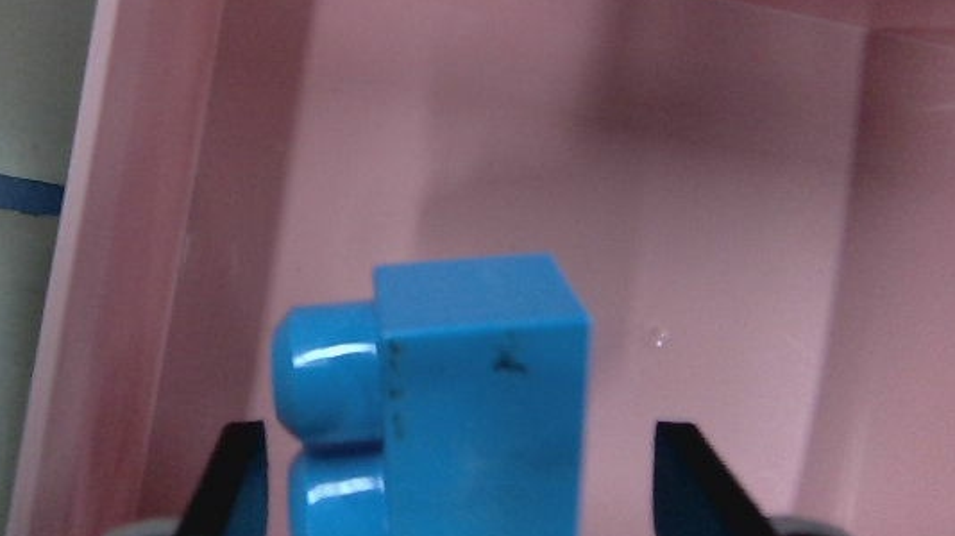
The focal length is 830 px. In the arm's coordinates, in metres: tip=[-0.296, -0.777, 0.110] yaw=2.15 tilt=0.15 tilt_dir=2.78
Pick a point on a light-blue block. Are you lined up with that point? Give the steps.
Light-blue block: at (430, 399)
Spot straight below the gripper: (467, 443)
Gap right in the image ≈ -0.007 m
Gap up in the image ≈ 0.009 m
Image right, in the arm's axes = (cos(yaw), sin(yaw)) = (cos(2.15), sin(2.15)) = (-0.547, 0.837)
Image up, in the arm's axes = (-sin(yaw), cos(yaw)) = (-0.837, -0.547)
Move = gap right * image right + gap up * image up = -0.007 * (-0.547, 0.837) + 0.009 * (-0.837, -0.547) = (-0.004, -0.011) m
Goal = tip + move = (-0.296, -0.777) + (-0.004, -0.011) = (-0.300, -0.788) m
Distance to move = sqrt((-0.004)^2 + (-0.011)^2) = 0.012 m
Lined up (within 0.02 m)? 0.012 < 0.02, so yes
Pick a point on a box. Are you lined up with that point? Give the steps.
Box: at (442, 0)
Spot straight below the gripper: (467, 443)
Gap right in the image ≈ 0.012 m, ignoring height (the point only appears left of the landing spot because of the viewpoint)
Gap up in the image ≈ 0.103 m
Image right, in the arm's axes = (cos(yaw), sin(yaw)) = (cos(2.15), sin(2.15)) = (-0.547, 0.837)
Image up, in the arm's axes = (-sin(yaw), cos(yaw)) = (-0.837, -0.547)
Move = gap right * image right + gap up * image up = 0.012 * (-0.547, 0.837) + 0.103 * (-0.837, -0.547) = (-0.093, -0.046) m
Goal = tip + move = (-0.296, -0.777) + (-0.093, -0.046) = (-0.389, -0.823) m
Distance to move = sqrt((-0.093)^2 + (-0.046)^2) = 0.104 m
Lined up (within 0.02 m)? 0.104 >= 0.02, so no
